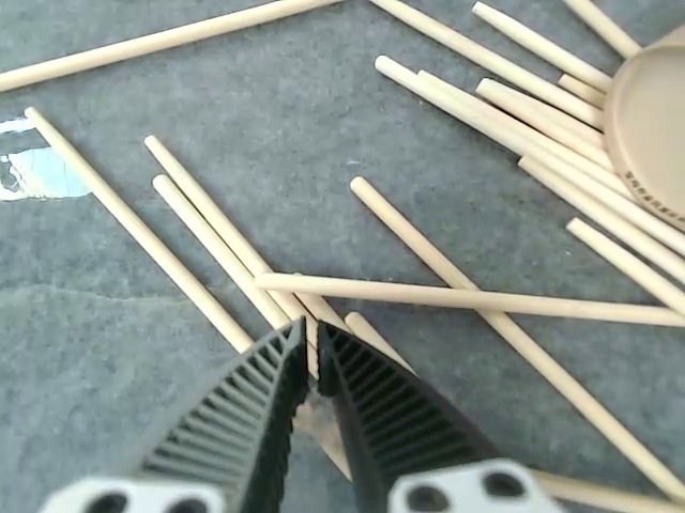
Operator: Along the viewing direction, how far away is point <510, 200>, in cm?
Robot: 15.9 cm.
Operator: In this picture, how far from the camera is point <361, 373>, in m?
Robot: 0.101 m.
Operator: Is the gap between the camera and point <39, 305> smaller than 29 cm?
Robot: Yes.
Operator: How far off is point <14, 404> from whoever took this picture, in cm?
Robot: 14.4 cm.
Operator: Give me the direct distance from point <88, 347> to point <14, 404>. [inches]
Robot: 1.0 in.
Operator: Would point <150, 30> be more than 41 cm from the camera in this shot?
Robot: No.
